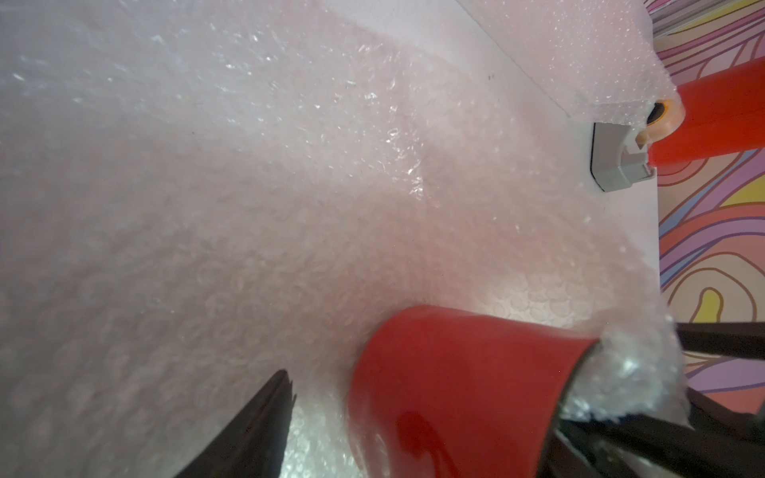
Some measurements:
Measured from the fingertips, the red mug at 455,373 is 2.6 centimetres away.
